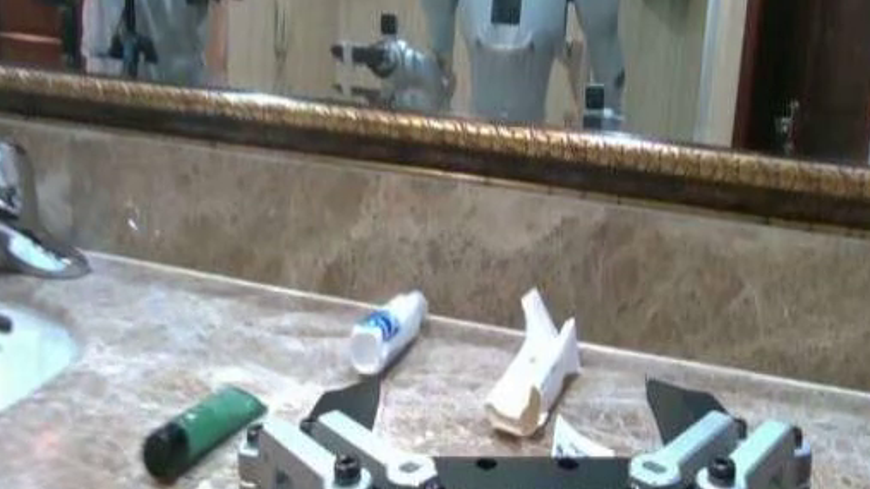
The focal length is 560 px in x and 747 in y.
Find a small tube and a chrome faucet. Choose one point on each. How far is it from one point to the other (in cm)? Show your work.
Small tube: pixel (386, 332), depth ~ 51.6 cm
Chrome faucet: pixel (12, 241), depth ~ 64.2 cm
Difference across the image ~ 46.3 cm
Depth difference = 64.2 - 51.6 = 12.6 cm
Straight-line distance = sqrt(difference across the image**2 + depth difference**2) = sqrt(46.3**2 + 12.6**2) = 48.0 cm
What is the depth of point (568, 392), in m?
0.530
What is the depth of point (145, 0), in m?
1.374
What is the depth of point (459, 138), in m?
0.616
